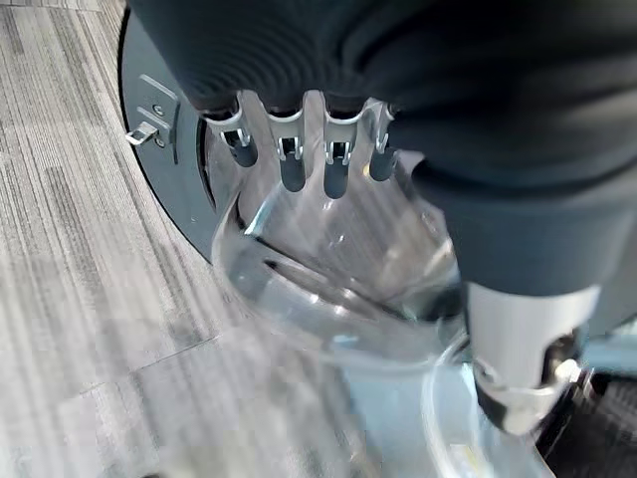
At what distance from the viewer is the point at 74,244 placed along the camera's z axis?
0.529 m

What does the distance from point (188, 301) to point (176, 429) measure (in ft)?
0.684

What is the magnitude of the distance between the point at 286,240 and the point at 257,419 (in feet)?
1.321

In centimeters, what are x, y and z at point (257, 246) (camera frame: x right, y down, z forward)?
(-6.6, -0.9, 29.4)

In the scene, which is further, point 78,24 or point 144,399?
point 78,24

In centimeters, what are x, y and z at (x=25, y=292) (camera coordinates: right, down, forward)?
(-46.1, 5.5, 47.2)

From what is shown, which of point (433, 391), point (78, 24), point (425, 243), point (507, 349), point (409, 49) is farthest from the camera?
point (78, 24)

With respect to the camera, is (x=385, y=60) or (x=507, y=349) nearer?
(x=385, y=60)

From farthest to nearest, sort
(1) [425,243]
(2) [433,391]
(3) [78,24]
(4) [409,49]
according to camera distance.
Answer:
(3) [78,24] → (2) [433,391] → (1) [425,243] → (4) [409,49]

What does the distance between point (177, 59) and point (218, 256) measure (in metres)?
0.227

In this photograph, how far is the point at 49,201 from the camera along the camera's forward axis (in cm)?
53.8

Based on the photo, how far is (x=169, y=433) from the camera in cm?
48.2

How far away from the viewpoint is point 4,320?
17.64 inches

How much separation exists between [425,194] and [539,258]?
0.090 ft

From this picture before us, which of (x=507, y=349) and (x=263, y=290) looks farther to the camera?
(x=263, y=290)

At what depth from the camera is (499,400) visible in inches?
3.94

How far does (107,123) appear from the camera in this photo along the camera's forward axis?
0.646 m

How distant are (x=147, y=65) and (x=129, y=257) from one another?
1.450ft

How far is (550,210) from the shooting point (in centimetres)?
5.6

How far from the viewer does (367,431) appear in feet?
1.856

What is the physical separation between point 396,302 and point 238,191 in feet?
0.578

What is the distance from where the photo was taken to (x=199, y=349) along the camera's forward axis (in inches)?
21.65

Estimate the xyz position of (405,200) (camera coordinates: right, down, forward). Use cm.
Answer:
(6.4, -4.5, 25.2)
